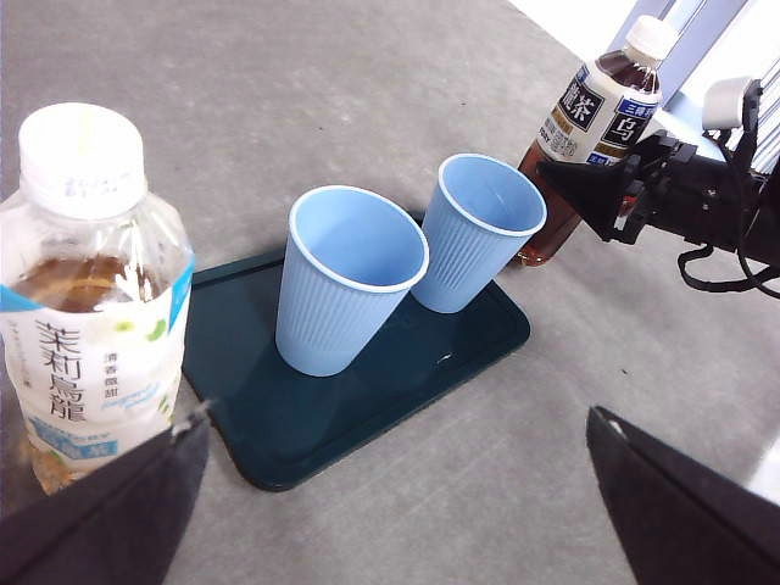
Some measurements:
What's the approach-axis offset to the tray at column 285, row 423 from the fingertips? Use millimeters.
189 millimeters

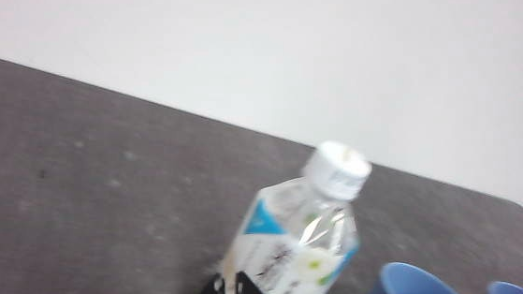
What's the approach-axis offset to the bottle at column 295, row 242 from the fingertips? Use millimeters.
90 millimeters

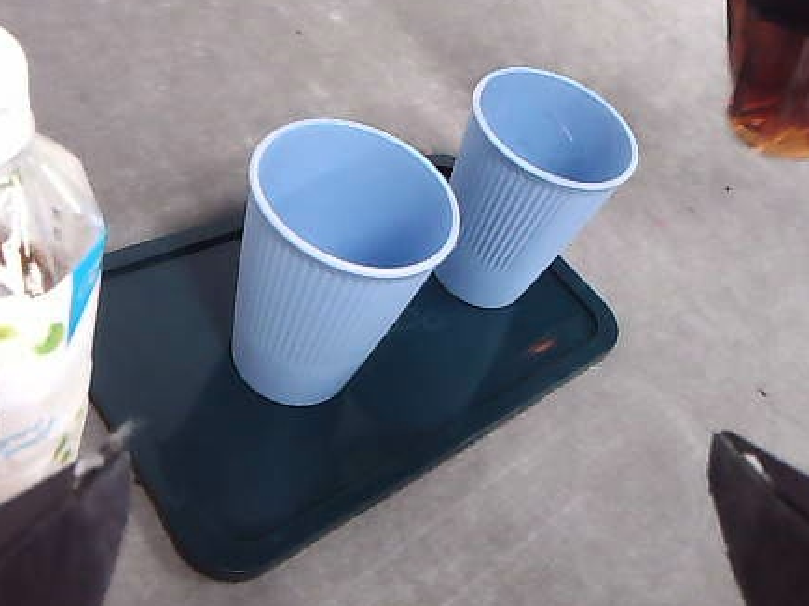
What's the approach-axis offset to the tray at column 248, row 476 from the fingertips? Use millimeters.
190 millimeters

